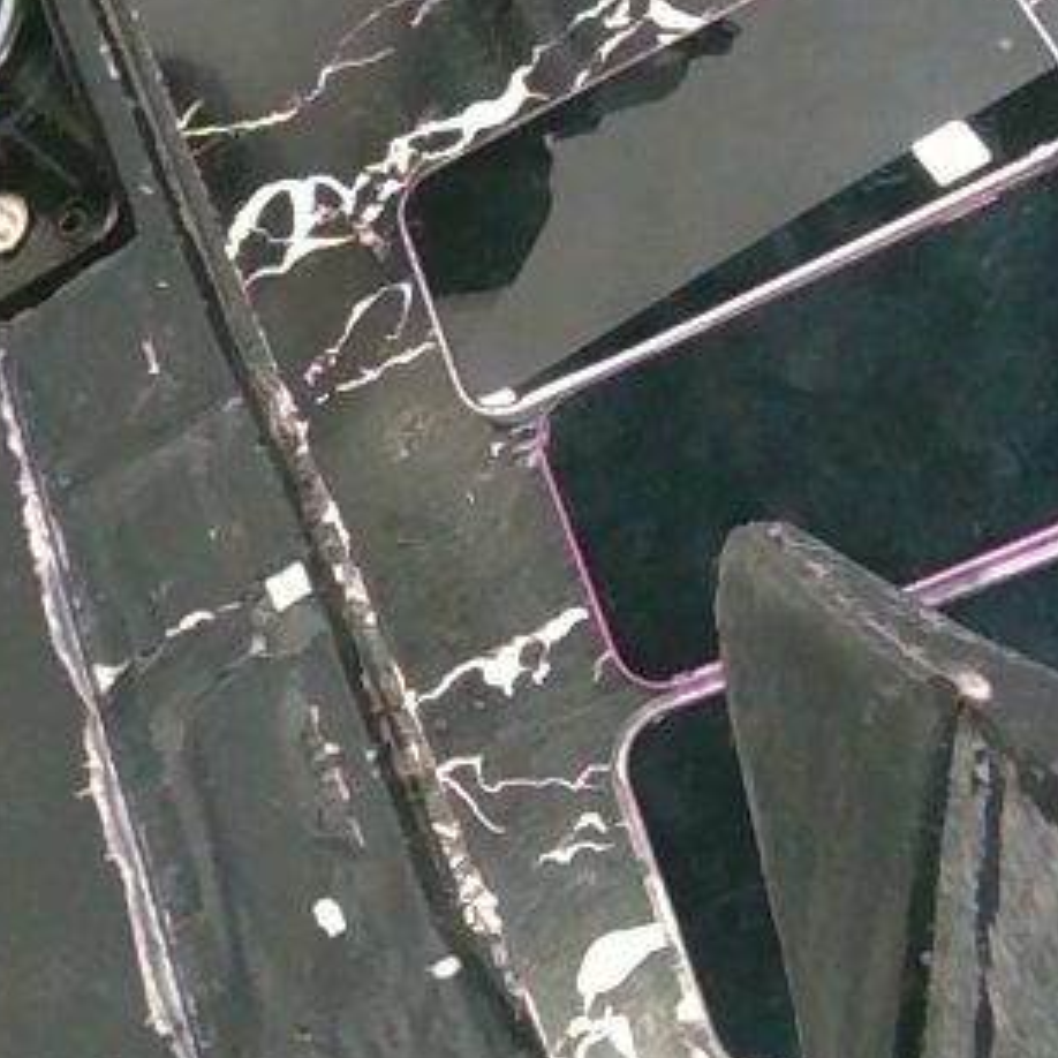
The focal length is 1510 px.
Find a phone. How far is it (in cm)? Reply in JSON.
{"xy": [862, 98], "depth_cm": 32.8}
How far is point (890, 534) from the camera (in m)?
0.295
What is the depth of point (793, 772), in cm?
12.5
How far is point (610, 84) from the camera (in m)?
0.359
